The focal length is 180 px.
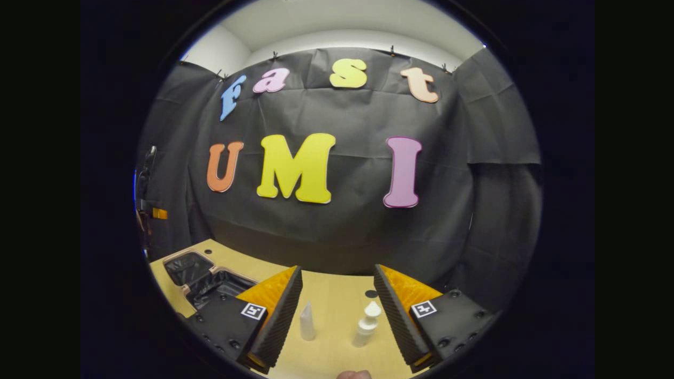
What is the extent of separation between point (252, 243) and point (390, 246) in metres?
0.67

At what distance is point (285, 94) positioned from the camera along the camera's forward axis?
28.36 inches

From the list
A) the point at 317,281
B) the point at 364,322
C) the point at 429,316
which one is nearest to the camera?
the point at 429,316

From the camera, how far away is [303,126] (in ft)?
2.34

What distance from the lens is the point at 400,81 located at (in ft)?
2.19

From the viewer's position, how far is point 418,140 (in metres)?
0.66

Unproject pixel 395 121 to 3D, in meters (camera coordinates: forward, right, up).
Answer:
(0.670, 0.244, 0.333)

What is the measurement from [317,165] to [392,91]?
53.1 centimetres

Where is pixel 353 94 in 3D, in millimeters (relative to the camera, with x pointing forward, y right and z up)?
(682, 75, 489)

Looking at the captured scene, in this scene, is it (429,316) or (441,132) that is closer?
(429,316)

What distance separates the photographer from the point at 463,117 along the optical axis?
2.176ft

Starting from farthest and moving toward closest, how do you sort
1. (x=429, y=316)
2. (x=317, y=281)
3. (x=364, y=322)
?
(x=317, y=281) → (x=364, y=322) → (x=429, y=316)

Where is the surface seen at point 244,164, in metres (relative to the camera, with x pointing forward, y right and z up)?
(0.775, -0.455, 0.152)

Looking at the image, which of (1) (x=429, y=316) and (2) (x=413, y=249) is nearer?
(1) (x=429, y=316)

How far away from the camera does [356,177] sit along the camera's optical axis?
68.5cm

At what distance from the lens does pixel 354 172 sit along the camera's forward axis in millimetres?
686

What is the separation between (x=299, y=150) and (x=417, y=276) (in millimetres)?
842

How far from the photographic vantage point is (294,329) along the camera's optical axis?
0.35m

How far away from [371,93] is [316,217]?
673mm

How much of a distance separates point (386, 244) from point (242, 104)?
43.71 inches

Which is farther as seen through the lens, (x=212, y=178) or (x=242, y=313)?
(x=212, y=178)

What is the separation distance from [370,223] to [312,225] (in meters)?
0.24

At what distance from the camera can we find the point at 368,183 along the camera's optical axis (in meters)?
0.67
